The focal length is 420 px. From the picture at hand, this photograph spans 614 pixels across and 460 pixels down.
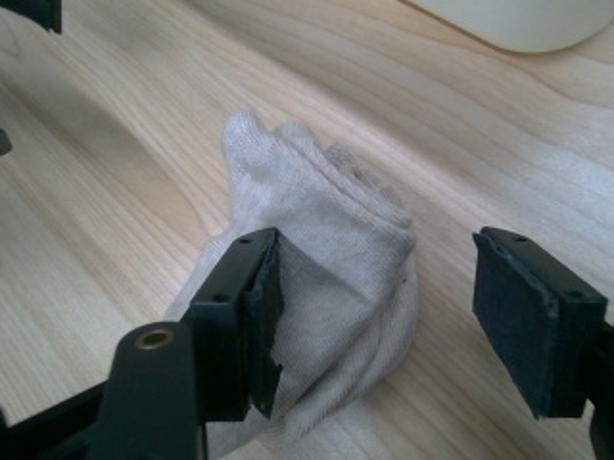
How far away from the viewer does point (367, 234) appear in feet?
0.291

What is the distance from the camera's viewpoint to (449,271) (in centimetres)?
11.8

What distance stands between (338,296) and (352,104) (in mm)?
76

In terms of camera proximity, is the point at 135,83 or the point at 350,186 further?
the point at 135,83

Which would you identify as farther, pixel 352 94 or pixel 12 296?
pixel 12 296

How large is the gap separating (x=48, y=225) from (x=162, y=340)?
135mm

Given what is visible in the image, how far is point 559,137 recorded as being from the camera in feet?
0.382

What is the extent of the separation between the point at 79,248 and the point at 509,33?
0.165m

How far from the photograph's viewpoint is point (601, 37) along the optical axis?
119 millimetres

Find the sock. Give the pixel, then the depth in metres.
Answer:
[340, 250], 0.090 metres

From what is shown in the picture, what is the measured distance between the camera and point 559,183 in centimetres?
11.4

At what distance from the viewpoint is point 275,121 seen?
14.9cm

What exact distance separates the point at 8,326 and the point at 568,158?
0.203m

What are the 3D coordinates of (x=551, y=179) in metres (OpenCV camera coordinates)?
(0.071, -0.015, 0.114)

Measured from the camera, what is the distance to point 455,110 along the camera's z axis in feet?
0.422

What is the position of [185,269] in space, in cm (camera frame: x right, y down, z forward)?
(-4.1, 1.3, 14.7)

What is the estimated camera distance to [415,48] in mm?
138

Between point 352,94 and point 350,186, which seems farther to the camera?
point 352,94
